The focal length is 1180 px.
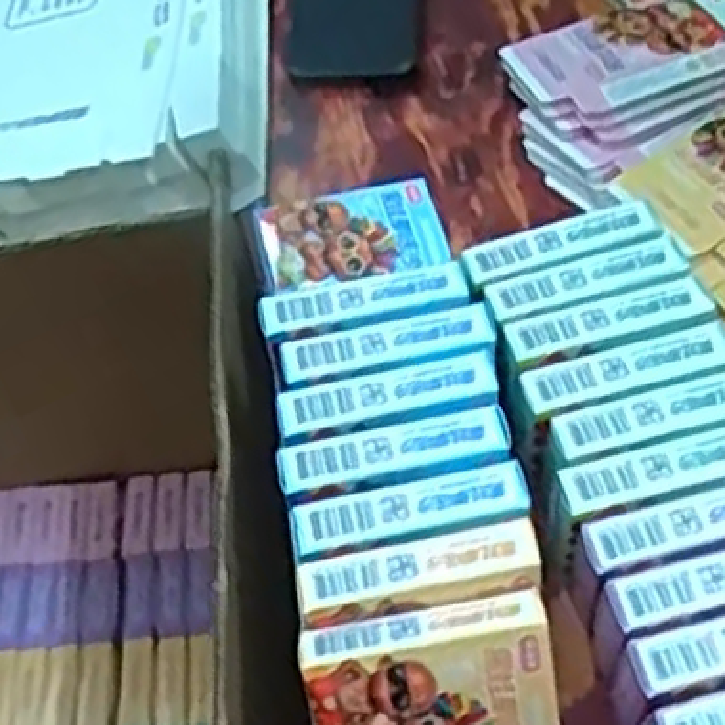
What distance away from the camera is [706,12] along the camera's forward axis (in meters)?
0.660

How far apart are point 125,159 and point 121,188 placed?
0.085ft

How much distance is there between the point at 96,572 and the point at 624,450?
1.759ft

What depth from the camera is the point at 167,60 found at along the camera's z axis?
2.156 feet

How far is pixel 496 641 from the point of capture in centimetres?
43.8

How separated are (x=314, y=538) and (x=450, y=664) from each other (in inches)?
2.79

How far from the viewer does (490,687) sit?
1.458 ft

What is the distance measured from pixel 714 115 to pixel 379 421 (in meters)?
0.282

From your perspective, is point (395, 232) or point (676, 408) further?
point (395, 232)

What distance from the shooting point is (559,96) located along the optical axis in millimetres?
643

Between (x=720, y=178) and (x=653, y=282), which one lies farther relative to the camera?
(x=720, y=178)

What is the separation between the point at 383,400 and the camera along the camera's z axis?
19.56 inches

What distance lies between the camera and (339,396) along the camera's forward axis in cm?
50.0

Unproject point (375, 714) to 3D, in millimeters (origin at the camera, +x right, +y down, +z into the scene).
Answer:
(5, 130, 444)

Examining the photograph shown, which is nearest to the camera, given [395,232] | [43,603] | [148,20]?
[395,232]

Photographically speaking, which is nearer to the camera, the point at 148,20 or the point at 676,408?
the point at 676,408

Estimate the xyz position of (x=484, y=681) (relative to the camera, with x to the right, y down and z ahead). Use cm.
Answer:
(4.6, 11.8, 44.3)

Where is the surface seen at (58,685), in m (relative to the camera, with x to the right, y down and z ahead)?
(-0.216, 0.230, 0.866)

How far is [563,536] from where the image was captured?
0.485 meters

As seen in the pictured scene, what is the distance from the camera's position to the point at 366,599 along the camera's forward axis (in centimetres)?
44.9

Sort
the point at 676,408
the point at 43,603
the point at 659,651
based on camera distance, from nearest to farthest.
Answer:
the point at 659,651 → the point at 676,408 → the point at 43,603

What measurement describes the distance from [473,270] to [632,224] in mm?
77
